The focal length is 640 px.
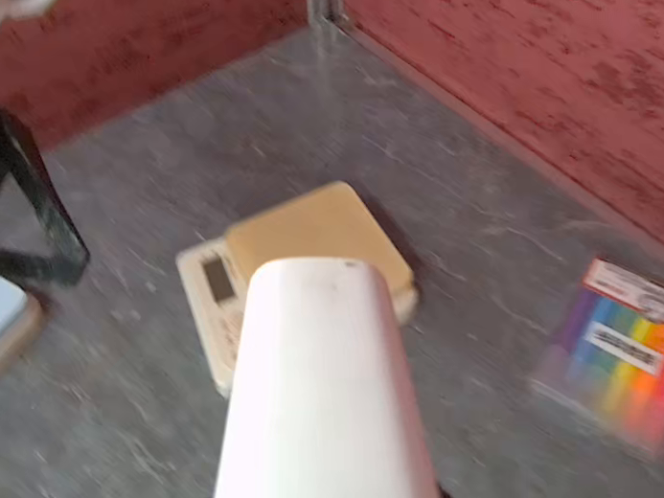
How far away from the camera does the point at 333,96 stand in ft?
2.401

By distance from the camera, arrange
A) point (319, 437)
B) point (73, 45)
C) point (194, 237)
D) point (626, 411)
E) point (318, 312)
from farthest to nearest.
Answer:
1. point (73, 45)
2. point (194, 237)
3. point (626, 411)
4. point (318, 312)
5. point (319, 437)

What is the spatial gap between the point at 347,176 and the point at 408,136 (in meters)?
0.087

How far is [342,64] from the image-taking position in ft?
2.527

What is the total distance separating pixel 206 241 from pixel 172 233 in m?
0.036

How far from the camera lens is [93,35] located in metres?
0.706

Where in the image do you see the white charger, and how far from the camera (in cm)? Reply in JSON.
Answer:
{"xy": [324, 459], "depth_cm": 7.3}

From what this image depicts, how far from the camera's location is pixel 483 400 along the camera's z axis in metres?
0.502

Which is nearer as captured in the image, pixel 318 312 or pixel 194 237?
pixel 318 312

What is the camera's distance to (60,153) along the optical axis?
0.689 metres

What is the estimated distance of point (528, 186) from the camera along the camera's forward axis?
635 millimetres

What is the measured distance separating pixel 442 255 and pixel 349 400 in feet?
1.685

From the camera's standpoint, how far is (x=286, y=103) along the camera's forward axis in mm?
729

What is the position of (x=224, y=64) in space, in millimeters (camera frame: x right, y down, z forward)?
(-146, -234, 840)

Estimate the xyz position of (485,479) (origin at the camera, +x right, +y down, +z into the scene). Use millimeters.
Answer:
(104, 144, 467)

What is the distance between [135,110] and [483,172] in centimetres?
39.8

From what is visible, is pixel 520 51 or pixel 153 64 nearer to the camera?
pixel 520 51

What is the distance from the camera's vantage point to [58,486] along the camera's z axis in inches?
18.59
